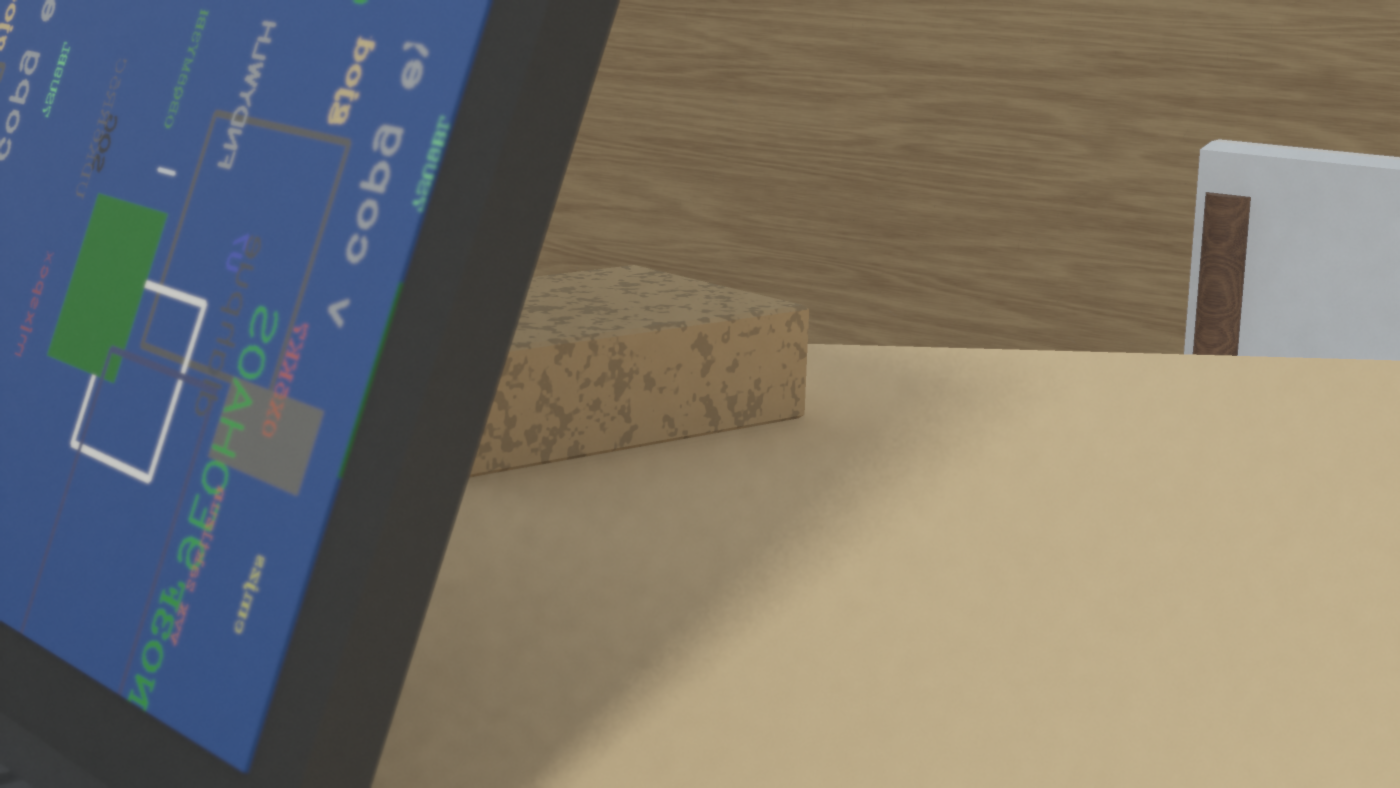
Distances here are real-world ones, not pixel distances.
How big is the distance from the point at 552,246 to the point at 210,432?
9.260ft

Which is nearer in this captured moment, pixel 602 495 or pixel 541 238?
pixel 541 238

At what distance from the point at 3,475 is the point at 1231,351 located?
1256mm

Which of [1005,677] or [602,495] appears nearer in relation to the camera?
[1005,677]

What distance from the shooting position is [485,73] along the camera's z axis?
238 mm

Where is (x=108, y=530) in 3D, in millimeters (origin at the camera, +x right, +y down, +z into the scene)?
(-64, 15, 268)

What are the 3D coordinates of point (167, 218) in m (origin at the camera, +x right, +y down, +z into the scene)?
(-0.059, -0.020, 0.275)

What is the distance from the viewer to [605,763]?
300mm

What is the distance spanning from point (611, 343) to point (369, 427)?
0.206m

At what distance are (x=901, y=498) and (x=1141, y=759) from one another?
12.2 centimetres

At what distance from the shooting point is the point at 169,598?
256mm

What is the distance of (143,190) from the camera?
0.280m

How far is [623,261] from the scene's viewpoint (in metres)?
3.016

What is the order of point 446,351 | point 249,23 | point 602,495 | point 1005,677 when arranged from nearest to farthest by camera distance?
point 446,351 → point 249,23 → point 1005,677 → point 602,495

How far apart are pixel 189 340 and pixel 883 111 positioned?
2556mm

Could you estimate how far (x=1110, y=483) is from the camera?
0.439 metres

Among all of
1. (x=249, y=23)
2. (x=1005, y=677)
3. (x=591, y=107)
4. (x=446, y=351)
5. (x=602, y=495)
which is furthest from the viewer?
(x=591, y=107)

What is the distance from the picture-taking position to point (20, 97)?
0.308 m

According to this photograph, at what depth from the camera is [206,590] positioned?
25.1 centimetres

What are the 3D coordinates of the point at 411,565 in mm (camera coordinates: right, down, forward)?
(-28, 16, 235)

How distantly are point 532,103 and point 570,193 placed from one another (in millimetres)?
2820

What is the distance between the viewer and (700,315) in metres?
0.461

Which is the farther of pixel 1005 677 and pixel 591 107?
pixel 591 107
